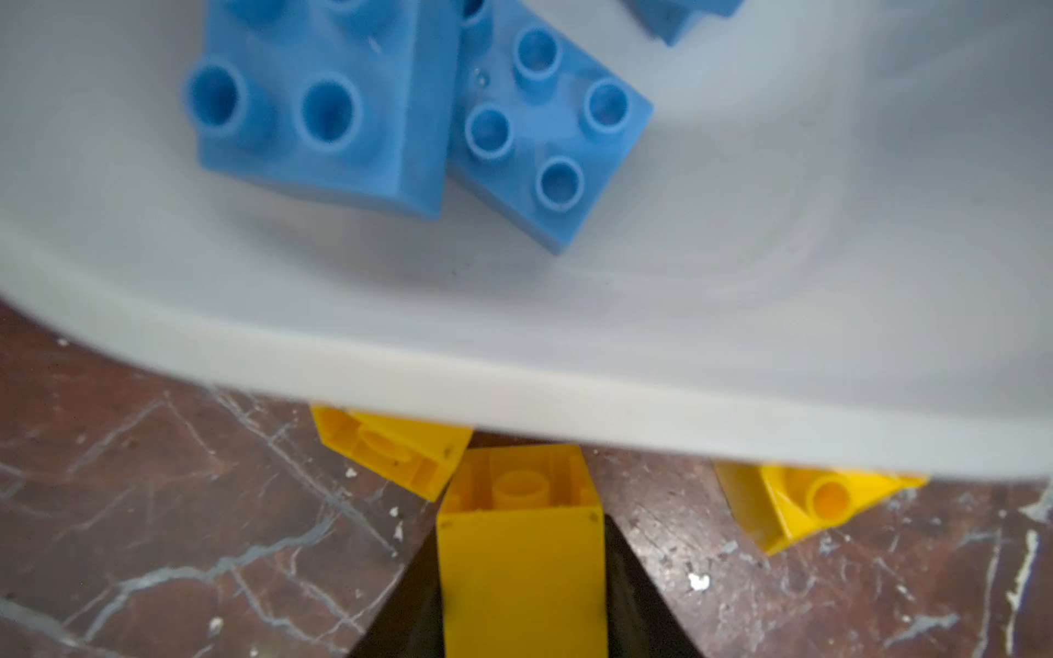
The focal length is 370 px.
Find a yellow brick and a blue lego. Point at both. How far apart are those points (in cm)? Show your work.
Yellow brick: pixel (521, 515), depth ~ 7.0 cm
Blue lego: pixel (320, 85), depth ~ 4.8 cm
Offset in the image plane ~ 6.8 cm
Depth offset = 7.0 - 4.8 = 2.2 cm
Straight-line distance = sqrt(offset in the image plane**2 + depth offset**2) = sqrt(6.8**2 + 2.2**2) = 7.1 cm
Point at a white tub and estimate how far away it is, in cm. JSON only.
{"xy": [828, 188], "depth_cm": 8.8}
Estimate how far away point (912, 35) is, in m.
0.081
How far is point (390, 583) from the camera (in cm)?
10.4
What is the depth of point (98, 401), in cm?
10.0
